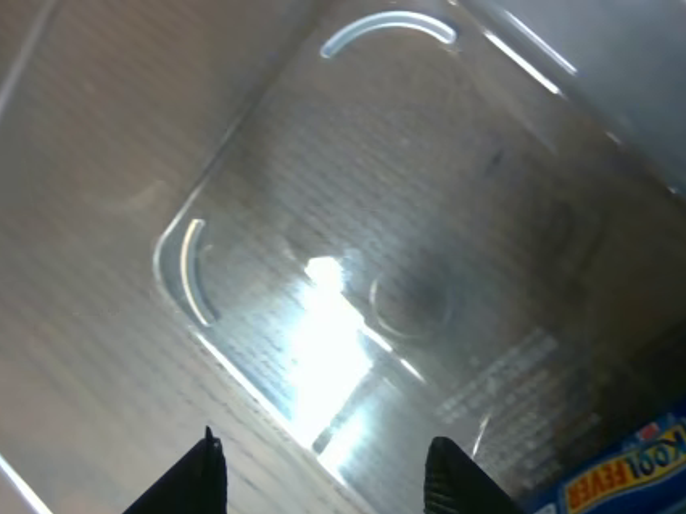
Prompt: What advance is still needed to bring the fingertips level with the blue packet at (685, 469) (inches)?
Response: Around 0.3 inches

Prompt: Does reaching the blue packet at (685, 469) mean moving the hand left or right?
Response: Right

